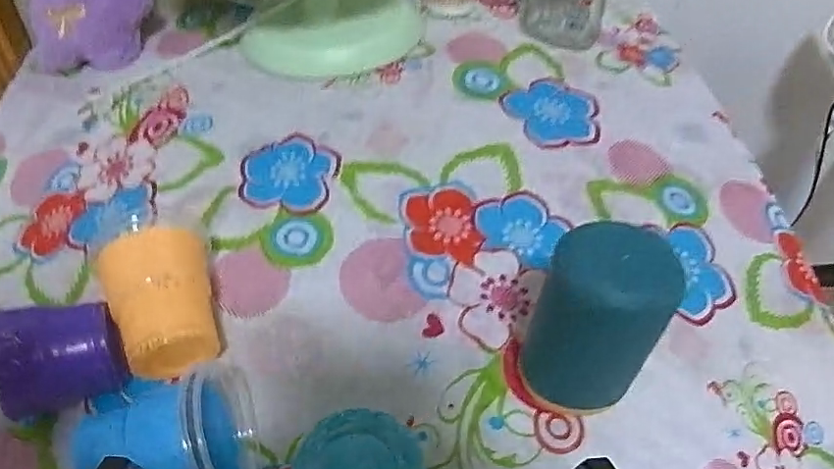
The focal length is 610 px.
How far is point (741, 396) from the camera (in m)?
0.315
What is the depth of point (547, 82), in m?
0.485
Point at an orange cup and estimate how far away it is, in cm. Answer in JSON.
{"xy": [158, 300], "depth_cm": 31.5}
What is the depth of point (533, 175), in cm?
42.3
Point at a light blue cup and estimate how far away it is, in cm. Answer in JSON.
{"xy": [174, 436], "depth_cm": 25.7}
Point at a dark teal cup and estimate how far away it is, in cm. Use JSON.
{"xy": [601, 313], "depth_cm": 24.4}
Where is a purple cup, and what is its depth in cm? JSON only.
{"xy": [51, 358], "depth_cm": 29.9}
